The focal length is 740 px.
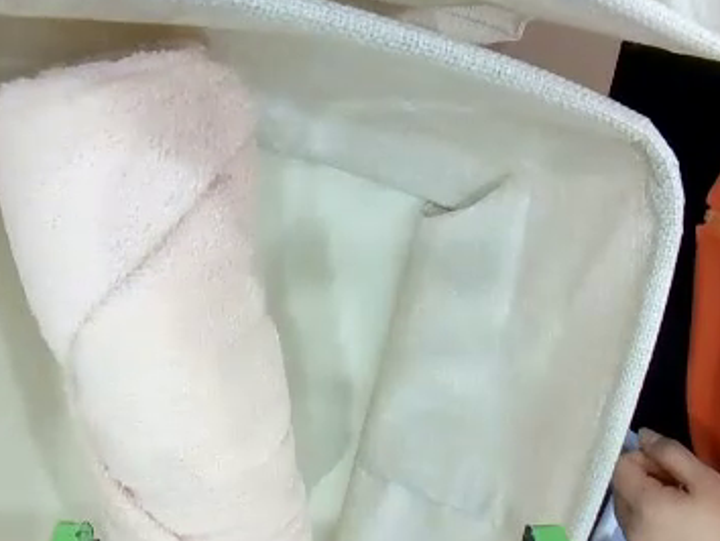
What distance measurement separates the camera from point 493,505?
258mm

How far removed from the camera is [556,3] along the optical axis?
0.552 ft

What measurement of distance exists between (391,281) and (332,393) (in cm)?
5.3

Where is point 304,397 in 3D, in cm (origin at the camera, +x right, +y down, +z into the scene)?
(-2.3, 5.2, 30.2)

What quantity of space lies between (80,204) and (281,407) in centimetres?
9.1

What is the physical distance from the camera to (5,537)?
258 mm

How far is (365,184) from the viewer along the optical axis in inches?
11.05

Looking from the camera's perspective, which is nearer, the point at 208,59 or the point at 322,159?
the point at 208,59

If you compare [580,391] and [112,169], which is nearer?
[112,169]

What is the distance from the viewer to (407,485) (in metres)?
0.294

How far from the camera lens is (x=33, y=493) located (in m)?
0.259

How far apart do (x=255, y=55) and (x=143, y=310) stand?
0.072 m

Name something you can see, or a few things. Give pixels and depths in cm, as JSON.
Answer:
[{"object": "pink towel", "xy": [149, 369], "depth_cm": 19.1}]

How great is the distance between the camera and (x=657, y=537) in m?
0.471

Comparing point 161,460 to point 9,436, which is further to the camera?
point 9,436

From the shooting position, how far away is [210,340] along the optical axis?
19.8cm

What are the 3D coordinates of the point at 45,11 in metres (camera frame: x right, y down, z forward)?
(-0.064, -0.056, 0.140)

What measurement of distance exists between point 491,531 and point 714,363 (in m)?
0.300
